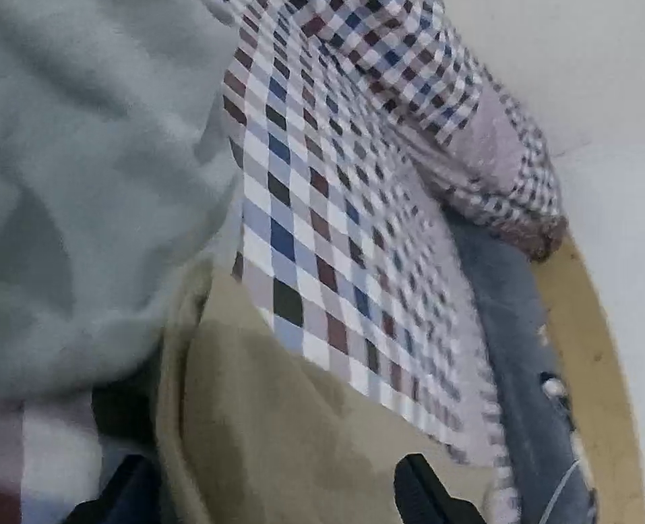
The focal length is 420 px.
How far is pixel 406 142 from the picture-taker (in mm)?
824

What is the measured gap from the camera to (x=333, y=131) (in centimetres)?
44.7

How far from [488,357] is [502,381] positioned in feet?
0.219

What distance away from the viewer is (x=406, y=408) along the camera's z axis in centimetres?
31.6

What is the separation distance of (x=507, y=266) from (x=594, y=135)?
85.2 centimetres

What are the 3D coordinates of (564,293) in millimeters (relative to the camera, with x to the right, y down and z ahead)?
(801, 61, 1204)

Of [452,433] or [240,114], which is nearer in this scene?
[240,114]

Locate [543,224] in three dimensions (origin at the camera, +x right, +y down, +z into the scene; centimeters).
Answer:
(64.4, -14.0, 109.1)

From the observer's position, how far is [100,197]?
99mm

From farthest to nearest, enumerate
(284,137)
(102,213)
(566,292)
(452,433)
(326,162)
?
1. (566,292)
2. (452,433)
3. (326,162)
4. (284,137)
5. (102,213)

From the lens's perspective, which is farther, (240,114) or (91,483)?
(240,114)

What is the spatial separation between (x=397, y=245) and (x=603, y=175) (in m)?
1.382

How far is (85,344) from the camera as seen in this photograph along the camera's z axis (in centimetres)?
8.8

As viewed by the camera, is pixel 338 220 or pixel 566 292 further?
pixel 566 292

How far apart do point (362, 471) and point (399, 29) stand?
67.9 centimetres

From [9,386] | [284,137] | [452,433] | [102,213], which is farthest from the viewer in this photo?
[452,433]

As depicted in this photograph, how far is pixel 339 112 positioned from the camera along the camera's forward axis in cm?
50.9

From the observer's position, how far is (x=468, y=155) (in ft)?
2.811

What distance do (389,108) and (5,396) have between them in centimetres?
78.2

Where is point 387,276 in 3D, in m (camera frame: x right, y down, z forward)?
(0.063, 0.012, 0.397)

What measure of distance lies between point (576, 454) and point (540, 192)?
26.07 inches

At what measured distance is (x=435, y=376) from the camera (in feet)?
1.421

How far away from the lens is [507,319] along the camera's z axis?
99.4cm
